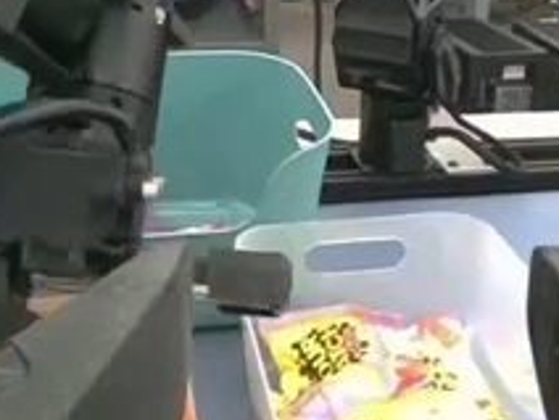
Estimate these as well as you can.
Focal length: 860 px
### At what distance from the camera does the spot at pixel (338,371) appear? Measure in cm. Format: JSON
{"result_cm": 43.3}

### Would the spot at pixel (391,54) be farther from the viewpoint than the spot at pixel (127,373)? Format: JSON
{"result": true}

### Depth to the spot at pixel (98,114), please. Measure in cm. Format: JSON
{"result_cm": 29.9}

### Say the depth of the spot at pixel (349,85). Measure in cm. Format: JSON
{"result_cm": 65.9}

### what is distance of the spot at pixel (117,112) to the camera
Measure in cm. Format: JSON
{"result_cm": 30.5}

### Please tell me the depth of the spot at pixel (96,1) as seen from the camera. Measure in cm. Format: JSON
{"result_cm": 31.9}

### Straight-line distance, the spot at pixel (349,85) to the spot at pixel (127,373)? Measure in cm. Format: JSON
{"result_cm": 59.7}

